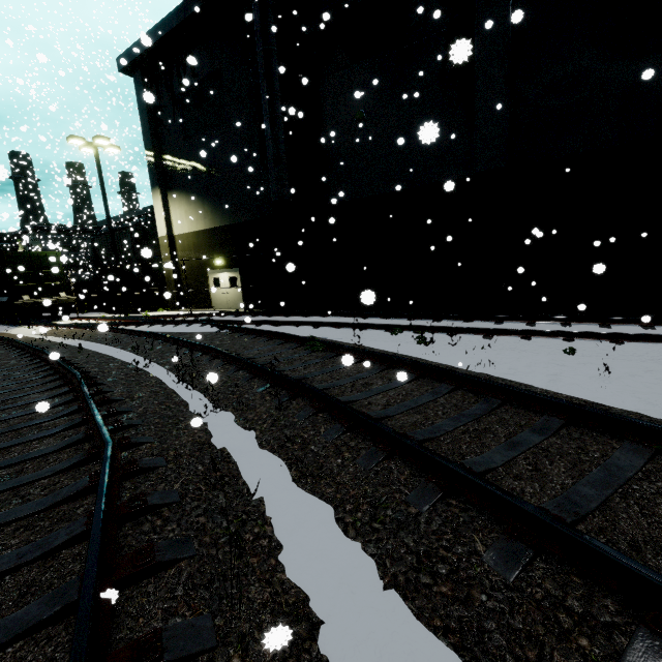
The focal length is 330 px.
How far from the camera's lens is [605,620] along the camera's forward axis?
1.83 m

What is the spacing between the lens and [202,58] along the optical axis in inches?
706

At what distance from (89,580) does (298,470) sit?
193cm

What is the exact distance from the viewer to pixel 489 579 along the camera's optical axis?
84.4 inches

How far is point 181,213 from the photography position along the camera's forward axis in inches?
844

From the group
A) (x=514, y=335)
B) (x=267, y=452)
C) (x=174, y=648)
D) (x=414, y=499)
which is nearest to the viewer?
(x=174, y=648)

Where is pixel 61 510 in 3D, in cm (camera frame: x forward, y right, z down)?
(310, -252, 168)

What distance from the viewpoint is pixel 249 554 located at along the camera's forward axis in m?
2.52

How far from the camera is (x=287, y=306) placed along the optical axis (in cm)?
1738

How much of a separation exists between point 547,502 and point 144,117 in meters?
27.1

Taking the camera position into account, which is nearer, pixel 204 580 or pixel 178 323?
pixel 204 580

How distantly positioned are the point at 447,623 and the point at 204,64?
2395 centimetres

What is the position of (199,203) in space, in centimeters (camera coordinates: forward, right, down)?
(2033, -810, -785)

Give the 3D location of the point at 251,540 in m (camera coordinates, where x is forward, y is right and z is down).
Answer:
(2.66, -0.64, 1.68)

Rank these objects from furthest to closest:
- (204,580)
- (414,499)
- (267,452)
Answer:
(267,452), (414,499), (204,580)

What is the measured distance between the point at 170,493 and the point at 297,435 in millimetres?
1553

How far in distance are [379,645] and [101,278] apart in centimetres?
3924

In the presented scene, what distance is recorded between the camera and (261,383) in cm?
616

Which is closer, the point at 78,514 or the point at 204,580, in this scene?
the point at 204,580

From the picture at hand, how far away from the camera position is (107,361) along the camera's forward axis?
909cm

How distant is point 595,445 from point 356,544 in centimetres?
279

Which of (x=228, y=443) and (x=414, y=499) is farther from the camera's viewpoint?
(x=228, y=443)

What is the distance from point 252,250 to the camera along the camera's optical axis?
1862 cm
